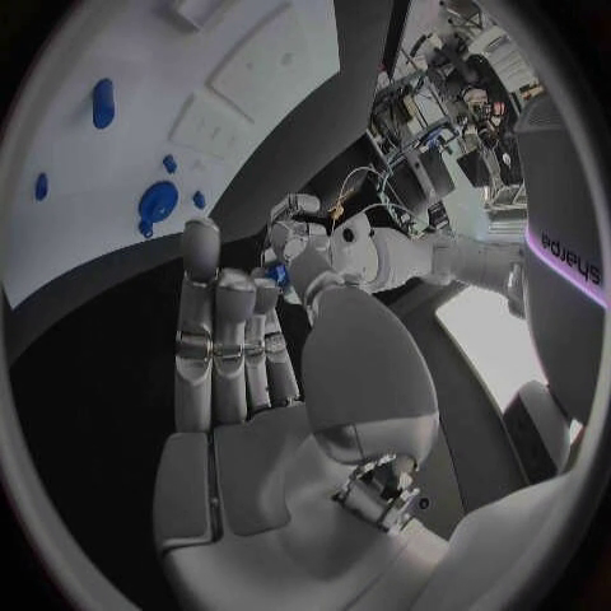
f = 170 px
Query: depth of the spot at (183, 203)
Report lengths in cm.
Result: roughly 23.2cm
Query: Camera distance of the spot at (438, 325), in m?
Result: roughly 1.943m
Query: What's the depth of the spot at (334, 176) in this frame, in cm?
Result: roughly 121.8cm
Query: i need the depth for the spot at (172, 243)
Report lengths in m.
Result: roughly 0.305m
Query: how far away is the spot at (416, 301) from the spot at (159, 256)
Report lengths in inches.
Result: roughly 123.5in
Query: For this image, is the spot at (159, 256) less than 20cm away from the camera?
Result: nope
